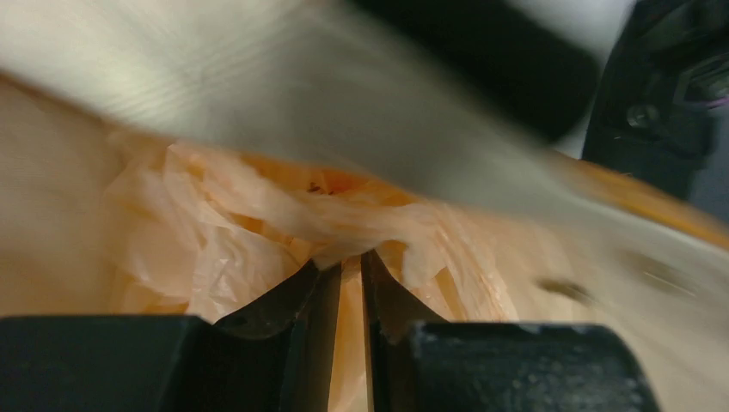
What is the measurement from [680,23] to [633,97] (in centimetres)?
7.5

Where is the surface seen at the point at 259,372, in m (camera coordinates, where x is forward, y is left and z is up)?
(0.050, 0.014, -0.022)

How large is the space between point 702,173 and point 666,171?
44mm

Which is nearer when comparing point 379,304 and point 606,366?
point 606,366

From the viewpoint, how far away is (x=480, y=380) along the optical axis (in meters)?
0.03

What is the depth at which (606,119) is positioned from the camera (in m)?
0.40

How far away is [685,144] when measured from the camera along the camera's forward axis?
0.41 m

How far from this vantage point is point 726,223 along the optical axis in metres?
0.41

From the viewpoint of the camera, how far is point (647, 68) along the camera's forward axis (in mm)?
408

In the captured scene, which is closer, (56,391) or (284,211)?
(56,391)

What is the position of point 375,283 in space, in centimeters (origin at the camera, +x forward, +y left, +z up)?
(10.1, -0.3, -2.0)

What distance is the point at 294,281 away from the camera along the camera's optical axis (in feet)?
0.33

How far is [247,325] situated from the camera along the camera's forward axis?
7.1 cm

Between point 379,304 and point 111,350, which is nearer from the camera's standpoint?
point 111,350

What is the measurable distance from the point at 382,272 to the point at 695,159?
47.7 centimetres

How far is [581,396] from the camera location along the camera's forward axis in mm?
29

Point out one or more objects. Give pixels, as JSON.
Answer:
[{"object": "peach plastic bag", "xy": [224, 232]}]

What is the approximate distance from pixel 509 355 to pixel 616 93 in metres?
0.48
